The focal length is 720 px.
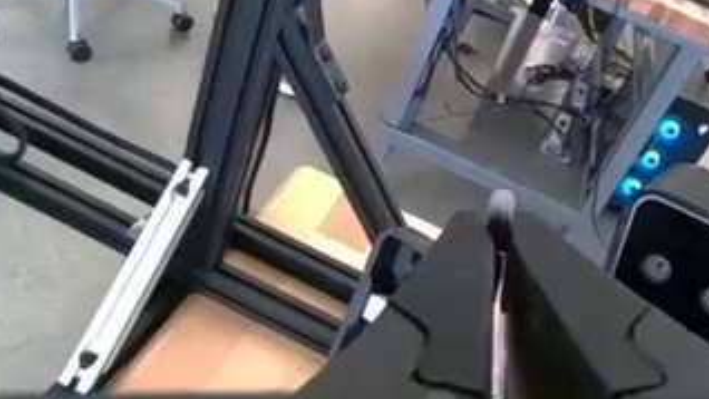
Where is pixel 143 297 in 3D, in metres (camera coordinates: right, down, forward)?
(-0.132, 0.061, 0.488)

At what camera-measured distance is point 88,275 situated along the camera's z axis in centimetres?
162.9

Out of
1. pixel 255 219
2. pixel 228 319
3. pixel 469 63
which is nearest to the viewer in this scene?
pixel 228 319

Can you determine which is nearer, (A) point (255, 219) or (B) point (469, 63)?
(A) point (255, 219)

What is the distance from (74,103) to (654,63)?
62.48 inches

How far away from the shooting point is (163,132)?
6.692 ft

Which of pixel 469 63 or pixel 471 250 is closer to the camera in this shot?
pixel 471 250

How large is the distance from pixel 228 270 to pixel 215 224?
49mm

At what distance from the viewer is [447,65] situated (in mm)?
2332

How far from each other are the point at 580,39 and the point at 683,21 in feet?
3.83

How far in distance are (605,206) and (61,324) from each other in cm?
137.0

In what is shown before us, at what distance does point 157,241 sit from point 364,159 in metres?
0.14

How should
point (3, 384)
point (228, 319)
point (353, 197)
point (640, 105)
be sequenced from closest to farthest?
1. point (353, 197)
2. point (228, 319)
3. point (3, 384)
4. point (640, 105)

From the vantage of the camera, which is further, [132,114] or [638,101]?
[132,114]

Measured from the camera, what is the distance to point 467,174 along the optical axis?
197.0 cm

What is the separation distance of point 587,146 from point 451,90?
462 millimetres

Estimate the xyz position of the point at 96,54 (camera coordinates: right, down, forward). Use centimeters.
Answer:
(-76.2, -43.9, 222.0)

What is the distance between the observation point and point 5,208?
170.2 centimetres

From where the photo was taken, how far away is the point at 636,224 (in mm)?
207

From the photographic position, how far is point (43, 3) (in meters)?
2.35

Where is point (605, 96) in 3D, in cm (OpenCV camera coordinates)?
(85.9, -35.0, 238.1)

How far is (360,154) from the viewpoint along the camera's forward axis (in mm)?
445

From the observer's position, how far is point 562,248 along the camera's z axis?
89 millimetres
